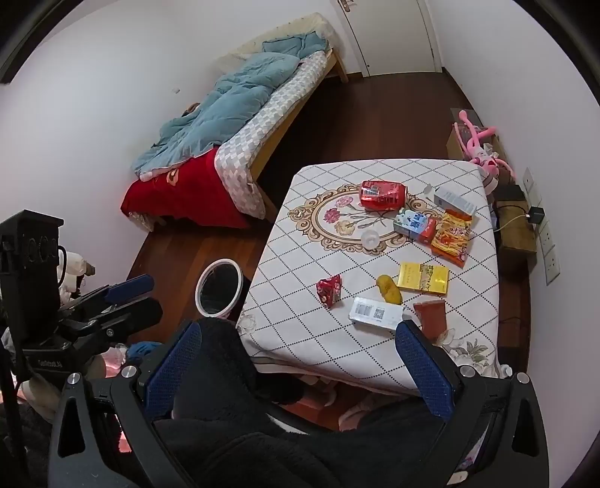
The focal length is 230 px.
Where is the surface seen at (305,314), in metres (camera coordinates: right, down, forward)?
(0.014, 0.123, 0.472)

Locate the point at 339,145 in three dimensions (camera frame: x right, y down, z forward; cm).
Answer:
(27.6, -72.9, 140.9)

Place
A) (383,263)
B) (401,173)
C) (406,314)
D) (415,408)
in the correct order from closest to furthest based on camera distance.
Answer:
(415,408)
(406,314)
(383,263)
(401,173)

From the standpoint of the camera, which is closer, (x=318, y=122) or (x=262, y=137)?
(x=262, y=137)

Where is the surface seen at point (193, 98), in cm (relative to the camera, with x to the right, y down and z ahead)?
(-119.9, -178.4, 201.3)

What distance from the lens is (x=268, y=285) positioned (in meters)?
0.549

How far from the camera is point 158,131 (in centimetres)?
177.3

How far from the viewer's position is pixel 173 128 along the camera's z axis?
1.492 meters

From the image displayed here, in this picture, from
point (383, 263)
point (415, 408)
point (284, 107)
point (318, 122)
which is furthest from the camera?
point (318, 122)

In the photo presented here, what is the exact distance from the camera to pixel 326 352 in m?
0.412

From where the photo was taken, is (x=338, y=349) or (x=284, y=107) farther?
(x=284, y=107)

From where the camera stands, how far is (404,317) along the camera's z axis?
1.265 ft

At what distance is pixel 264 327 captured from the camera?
19.54 inches

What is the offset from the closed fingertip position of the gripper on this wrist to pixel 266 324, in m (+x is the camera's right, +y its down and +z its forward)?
(-0.070, 0.117, 0.368)

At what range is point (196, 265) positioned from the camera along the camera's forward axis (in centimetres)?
140.2

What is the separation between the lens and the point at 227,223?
1.272 meters

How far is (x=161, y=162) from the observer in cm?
117.5

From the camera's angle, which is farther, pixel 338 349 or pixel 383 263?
pixel 383 263

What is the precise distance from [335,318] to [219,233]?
1200mm

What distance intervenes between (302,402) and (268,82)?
164.1 cm

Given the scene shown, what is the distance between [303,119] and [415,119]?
3.210ft

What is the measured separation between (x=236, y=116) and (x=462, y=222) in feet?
3.634

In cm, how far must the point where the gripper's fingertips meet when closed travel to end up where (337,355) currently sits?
31.9

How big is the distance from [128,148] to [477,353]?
253.1 centimetres

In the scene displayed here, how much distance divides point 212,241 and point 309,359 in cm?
121.3

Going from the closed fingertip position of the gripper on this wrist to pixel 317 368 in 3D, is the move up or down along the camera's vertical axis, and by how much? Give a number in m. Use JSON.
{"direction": "down", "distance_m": 0.185}

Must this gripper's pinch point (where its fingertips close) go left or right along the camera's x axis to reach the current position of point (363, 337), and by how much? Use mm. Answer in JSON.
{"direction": "right", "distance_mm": 119}
